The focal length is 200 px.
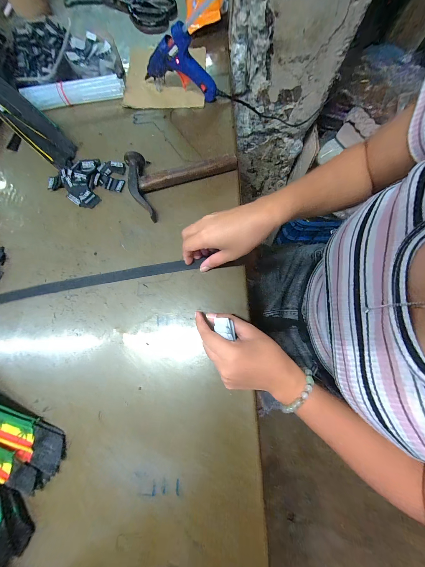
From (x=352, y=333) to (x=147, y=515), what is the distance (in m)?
0.320

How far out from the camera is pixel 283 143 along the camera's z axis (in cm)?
54.9

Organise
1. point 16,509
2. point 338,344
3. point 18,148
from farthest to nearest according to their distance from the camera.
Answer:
point 18,148
point 16,509
point 338,344

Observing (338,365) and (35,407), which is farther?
(35,407)

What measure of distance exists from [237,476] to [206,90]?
619 millimetres

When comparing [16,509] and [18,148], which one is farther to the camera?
[18,148]

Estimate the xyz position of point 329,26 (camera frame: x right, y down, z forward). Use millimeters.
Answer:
(193, -422, 337)

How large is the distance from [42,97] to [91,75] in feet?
0.340

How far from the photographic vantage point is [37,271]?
329 mm

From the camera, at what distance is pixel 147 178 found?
339 mm

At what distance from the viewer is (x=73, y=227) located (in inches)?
13.56

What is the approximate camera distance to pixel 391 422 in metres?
0.171

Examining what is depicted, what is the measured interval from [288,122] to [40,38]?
0.548 meters

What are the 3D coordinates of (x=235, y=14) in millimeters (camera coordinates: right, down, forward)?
(43, -490, 373)

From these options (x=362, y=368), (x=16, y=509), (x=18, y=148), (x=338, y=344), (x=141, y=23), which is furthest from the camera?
(x=141, y=23)

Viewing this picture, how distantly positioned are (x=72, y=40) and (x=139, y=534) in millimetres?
825

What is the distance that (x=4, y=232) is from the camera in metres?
0.345

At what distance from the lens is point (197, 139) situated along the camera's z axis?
1.231 feet

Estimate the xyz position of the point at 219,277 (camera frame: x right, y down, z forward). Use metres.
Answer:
(0.010, -0.010, 0.317)

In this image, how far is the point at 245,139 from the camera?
544 millimetres

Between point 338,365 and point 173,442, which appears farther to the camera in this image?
point 173,442

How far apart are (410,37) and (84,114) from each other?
1.015 m

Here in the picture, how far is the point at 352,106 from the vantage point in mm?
572
